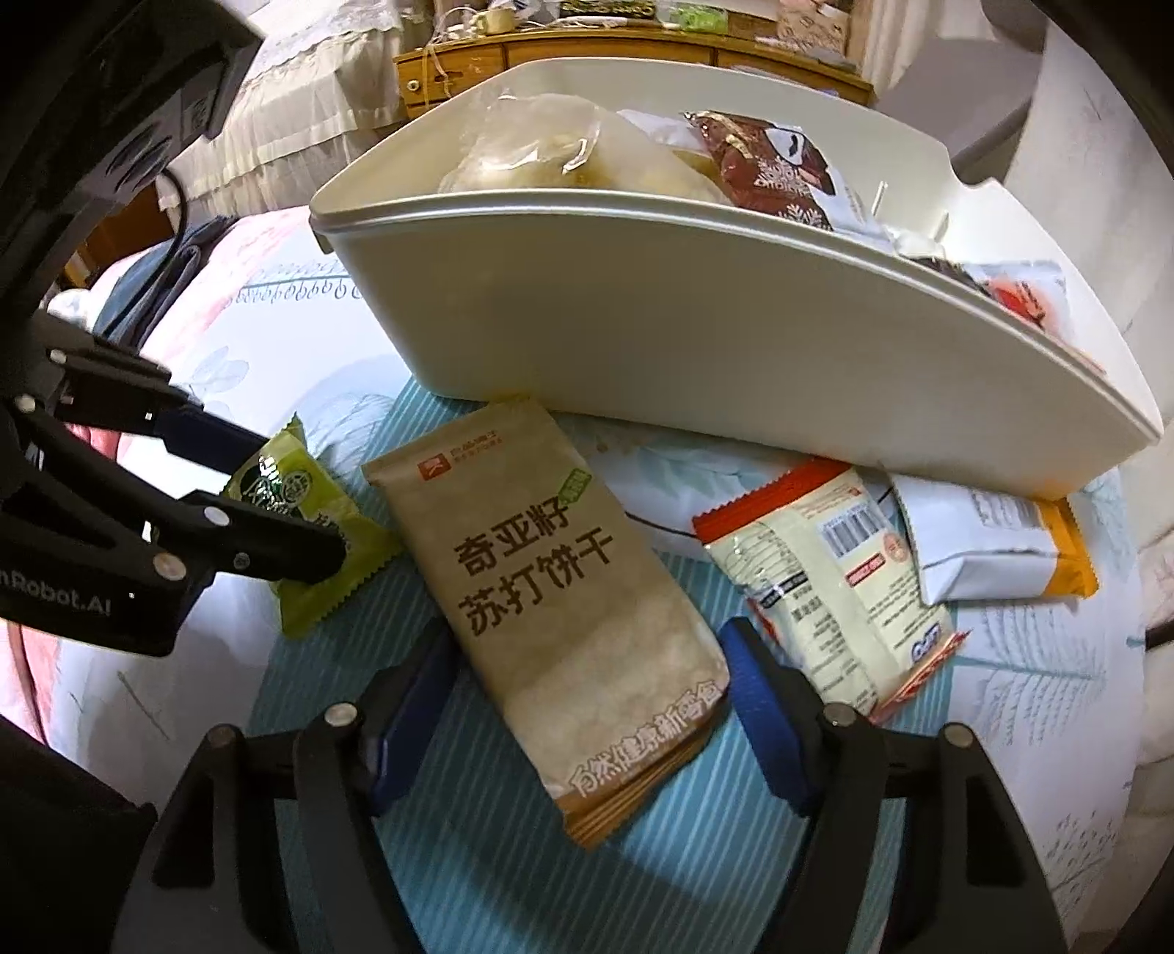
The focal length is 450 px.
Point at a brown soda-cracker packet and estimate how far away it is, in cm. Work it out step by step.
Position in the image: (565, 609)
Edge pixels: (469, 661), (657, 555)
Apparent span = √((657 - 469)² + (661 - 555)²) = 216 px
Real span ≈ 5.9 cm
Depth = focal length · real span / apparent span = 450 · 5.9 / 216 = 12.3 cm
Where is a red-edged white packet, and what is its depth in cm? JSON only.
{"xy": [829, 579], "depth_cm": 11.9}
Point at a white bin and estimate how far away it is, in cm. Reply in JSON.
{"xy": [734, 323], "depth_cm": 9.8}
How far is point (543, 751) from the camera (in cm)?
10.0
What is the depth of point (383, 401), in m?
0.169
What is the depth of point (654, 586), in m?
0.121
